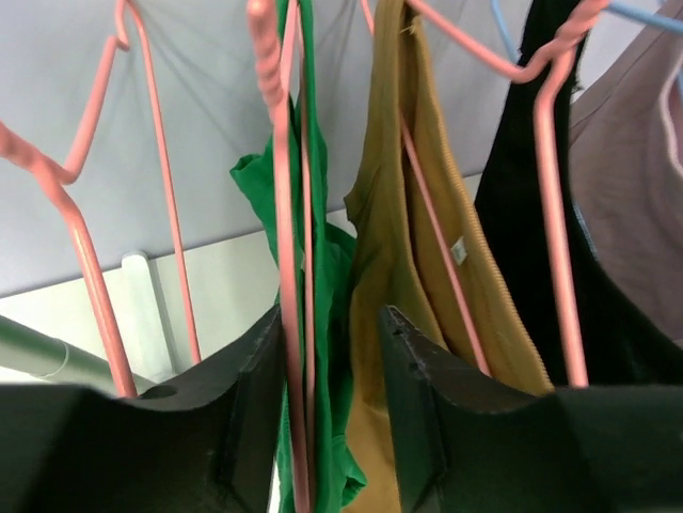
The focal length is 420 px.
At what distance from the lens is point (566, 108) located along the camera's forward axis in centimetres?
21.3

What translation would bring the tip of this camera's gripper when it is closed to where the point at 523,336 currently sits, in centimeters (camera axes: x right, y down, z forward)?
(7.8, 1.3, 2.6)

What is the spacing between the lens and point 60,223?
427 millimetres

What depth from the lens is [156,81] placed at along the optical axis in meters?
0.311

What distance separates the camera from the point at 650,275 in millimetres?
303

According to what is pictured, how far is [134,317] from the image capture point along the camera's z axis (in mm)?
493

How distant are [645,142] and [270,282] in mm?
409

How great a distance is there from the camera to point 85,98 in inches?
12.06

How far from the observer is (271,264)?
547mm

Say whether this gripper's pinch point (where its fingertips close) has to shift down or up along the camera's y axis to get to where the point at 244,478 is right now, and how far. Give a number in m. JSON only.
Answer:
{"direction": "down", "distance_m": 0.021}

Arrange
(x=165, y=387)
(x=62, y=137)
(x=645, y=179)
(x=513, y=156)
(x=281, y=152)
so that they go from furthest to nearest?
1. (x=62, y=137)
2. (x=645, y=179)
3. (x=513, y=156)
4. (x=281, y=152)
5. (x=165, y=387)

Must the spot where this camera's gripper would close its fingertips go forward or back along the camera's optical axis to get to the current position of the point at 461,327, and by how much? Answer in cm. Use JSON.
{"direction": "forward", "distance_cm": 7.0}

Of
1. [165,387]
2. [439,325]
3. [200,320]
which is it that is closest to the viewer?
[165,387]

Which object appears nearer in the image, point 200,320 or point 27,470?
point 27,470

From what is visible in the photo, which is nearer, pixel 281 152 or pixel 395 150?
pixel 281 152

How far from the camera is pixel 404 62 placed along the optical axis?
0.733ft

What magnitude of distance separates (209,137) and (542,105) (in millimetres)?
323

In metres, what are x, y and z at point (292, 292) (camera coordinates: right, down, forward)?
(-0.014, 0.009, 0.120)

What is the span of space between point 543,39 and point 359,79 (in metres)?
0.168

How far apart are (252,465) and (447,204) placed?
6.96 inches

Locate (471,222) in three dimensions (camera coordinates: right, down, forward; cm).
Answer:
(6.3, -1.8, 20.4)

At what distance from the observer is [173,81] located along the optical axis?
316 millimetres

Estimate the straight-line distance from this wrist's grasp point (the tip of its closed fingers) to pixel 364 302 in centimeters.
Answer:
19.7

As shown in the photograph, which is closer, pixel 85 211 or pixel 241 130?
pixel 241 130

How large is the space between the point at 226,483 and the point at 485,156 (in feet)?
1.902

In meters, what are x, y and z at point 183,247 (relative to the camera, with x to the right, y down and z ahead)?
(-0.210, -0.017, 0.545)

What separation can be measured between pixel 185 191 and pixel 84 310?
0.700 ft
